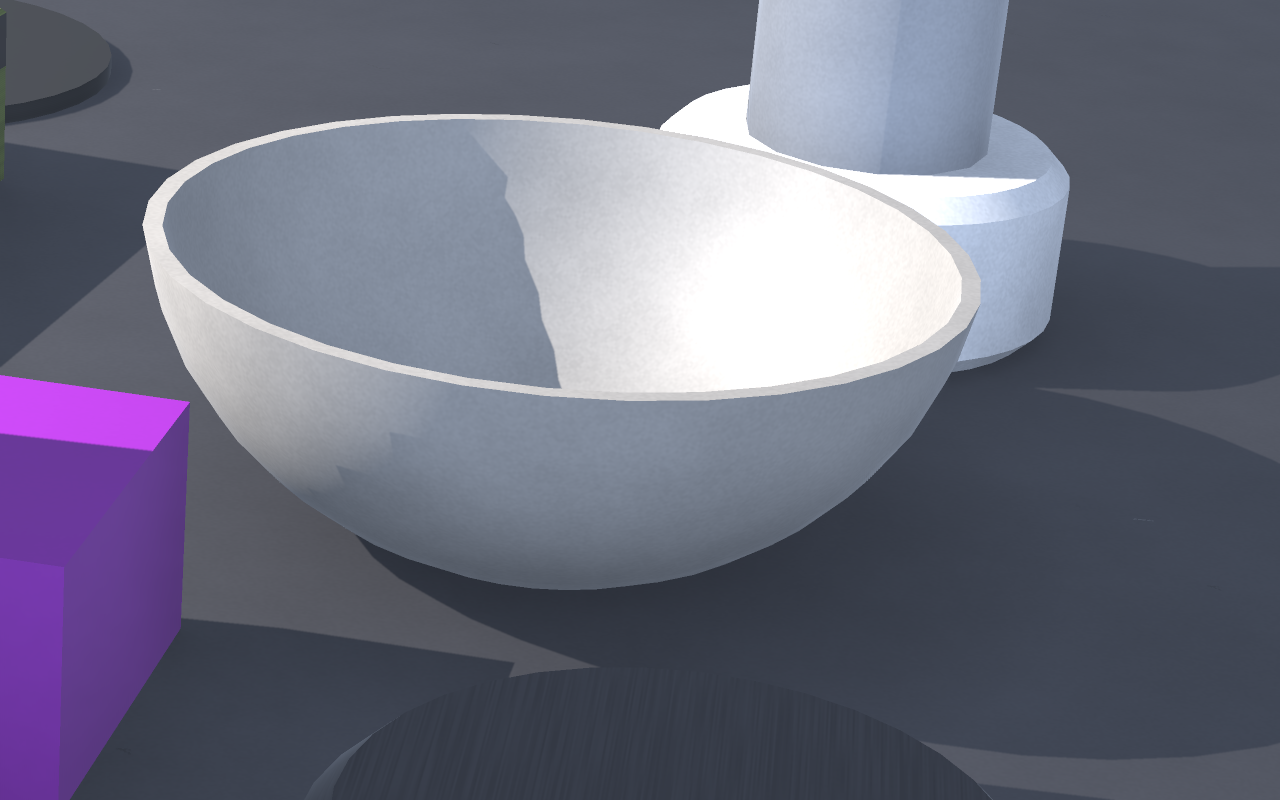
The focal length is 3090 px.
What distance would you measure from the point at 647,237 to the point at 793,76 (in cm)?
5.1

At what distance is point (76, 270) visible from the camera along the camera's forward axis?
58.6 cm

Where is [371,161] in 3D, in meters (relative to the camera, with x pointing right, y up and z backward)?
(-0.046, 0.041, -0.533)

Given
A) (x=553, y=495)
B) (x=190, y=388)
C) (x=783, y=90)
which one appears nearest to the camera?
(x=553, y=495)

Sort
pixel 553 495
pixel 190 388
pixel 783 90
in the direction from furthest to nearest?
pixel 783 90 > pixel 190 388 > pixel 553 495

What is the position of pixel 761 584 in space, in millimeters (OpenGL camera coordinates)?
(19, -29, -485)

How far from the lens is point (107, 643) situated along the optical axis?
0.412m

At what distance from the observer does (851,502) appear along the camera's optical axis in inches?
20.40

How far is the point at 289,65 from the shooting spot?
725 millimetres

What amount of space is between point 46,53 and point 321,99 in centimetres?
6.3

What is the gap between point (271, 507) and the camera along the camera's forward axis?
0.495m

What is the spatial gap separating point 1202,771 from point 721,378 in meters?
0.125

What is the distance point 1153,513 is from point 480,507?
0.140m

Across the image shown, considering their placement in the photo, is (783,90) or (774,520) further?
(783,90)

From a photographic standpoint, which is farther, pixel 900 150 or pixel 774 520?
pixel 900 150

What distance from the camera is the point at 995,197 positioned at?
56.8 centimetres

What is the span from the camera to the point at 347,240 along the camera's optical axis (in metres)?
0.530

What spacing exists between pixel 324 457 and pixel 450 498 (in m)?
0.020

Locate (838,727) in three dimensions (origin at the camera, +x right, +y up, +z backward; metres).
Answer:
(0.024, -0.039, -0.368)

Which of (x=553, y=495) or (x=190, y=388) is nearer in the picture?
(x=553, y=495)

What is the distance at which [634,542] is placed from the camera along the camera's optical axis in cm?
44.7

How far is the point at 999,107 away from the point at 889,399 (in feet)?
1.019

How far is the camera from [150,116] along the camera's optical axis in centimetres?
67.9
